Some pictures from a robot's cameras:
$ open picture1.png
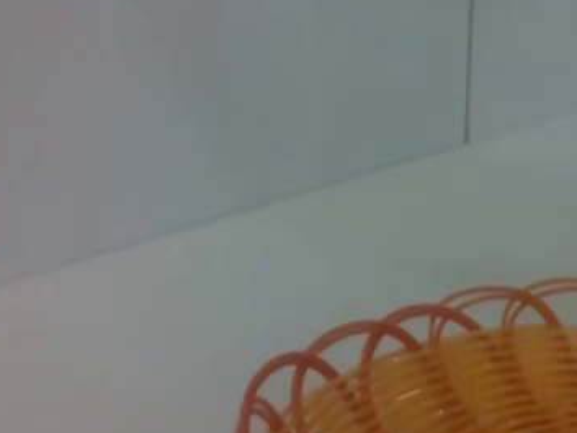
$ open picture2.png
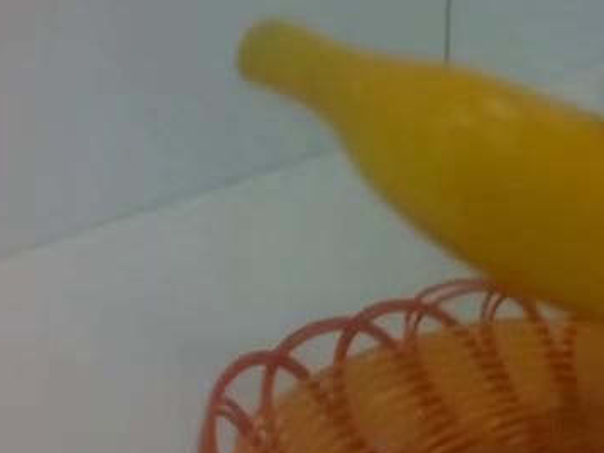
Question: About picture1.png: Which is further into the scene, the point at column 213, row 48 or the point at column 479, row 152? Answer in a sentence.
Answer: The point at column 479, row 152 is more distant.

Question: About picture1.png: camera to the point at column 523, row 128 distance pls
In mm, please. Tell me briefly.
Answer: Estimated at 707 mm.

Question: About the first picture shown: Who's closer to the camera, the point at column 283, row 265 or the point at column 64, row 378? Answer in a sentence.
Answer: It looks like the point at column 64, row 378 is nearer.

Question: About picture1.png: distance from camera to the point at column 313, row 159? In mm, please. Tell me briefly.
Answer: Somewhere near 574 mm.

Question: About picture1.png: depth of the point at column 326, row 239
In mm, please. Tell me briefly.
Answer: About 512 mm.

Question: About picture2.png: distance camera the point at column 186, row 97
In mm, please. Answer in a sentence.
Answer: It's 511 mm away.

